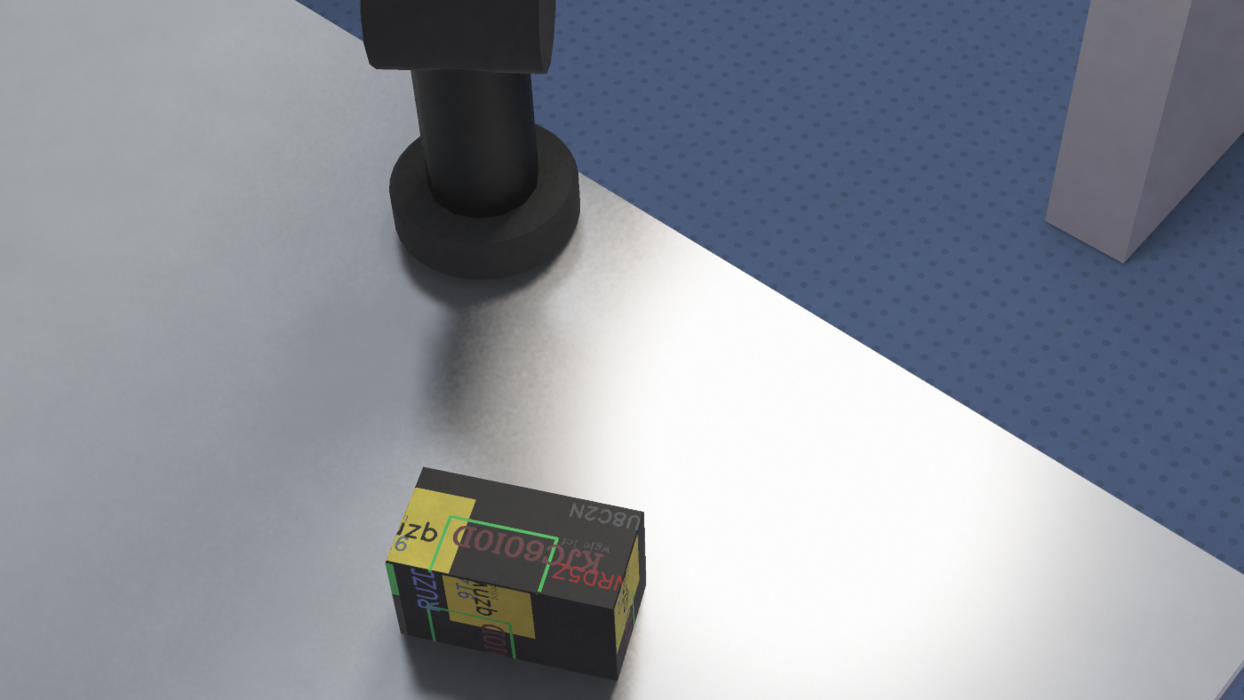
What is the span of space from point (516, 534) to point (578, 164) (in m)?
1.600

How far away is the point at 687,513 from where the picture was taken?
3.883 feet

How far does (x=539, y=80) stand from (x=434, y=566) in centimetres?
175.1

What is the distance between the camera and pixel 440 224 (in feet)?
4.233

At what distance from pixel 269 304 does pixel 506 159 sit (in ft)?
0.615

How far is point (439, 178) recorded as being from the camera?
1.279m

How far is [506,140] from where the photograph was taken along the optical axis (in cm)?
124.7

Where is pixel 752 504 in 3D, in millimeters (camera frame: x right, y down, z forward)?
(79, 93, 1186)

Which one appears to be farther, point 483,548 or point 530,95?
point 530,95

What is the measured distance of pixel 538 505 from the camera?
1.096 m

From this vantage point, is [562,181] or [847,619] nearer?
[847,619]

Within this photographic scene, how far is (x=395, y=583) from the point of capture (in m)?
1.091

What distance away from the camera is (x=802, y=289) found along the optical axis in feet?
8.190

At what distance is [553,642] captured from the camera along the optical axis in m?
1.097

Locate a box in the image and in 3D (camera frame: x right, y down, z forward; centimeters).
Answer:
(519, 572), at (-5.6, 12.2, 106.9)

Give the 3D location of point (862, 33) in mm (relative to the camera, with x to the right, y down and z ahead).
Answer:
(343, -452, 2795)

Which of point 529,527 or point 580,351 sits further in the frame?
point 580,351

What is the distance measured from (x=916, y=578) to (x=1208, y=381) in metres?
1.353
